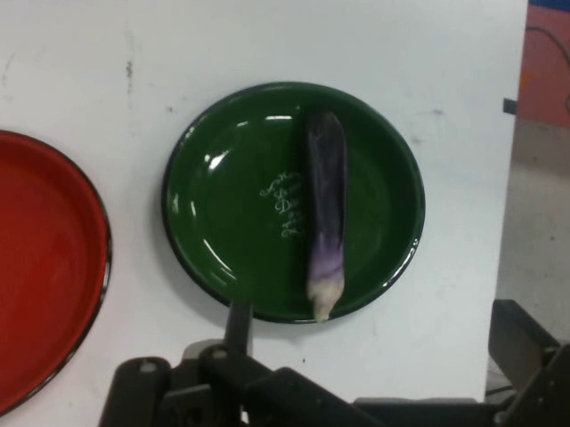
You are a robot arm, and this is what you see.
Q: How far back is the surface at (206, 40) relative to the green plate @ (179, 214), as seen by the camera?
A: approximately 3.5 inches
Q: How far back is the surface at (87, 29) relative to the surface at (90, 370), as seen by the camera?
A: approximately 4.7 inches
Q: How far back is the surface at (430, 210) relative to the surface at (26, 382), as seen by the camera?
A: approximately 3.3 inches
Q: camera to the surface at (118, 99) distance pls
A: approximately 19.6 inches
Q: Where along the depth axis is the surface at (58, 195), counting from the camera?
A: approximately 17.6 inches
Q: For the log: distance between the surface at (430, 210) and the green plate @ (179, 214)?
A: approximately 8.5 inches
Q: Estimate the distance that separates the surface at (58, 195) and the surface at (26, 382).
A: approximately 5.8 inches
